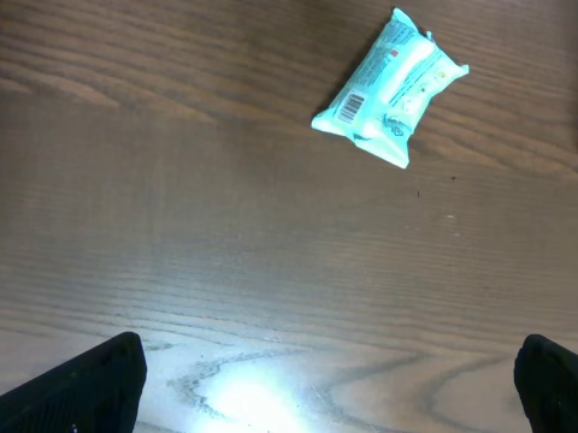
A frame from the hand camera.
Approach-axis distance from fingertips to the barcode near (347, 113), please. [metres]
0.244 m

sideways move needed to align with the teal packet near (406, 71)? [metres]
right 0.064 m

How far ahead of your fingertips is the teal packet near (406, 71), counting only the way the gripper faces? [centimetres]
26.8 cm

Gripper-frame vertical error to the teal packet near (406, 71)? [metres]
up 0.039 m

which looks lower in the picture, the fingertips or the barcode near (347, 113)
the fingertips

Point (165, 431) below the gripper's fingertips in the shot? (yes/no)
yes

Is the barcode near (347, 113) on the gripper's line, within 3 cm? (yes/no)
yes

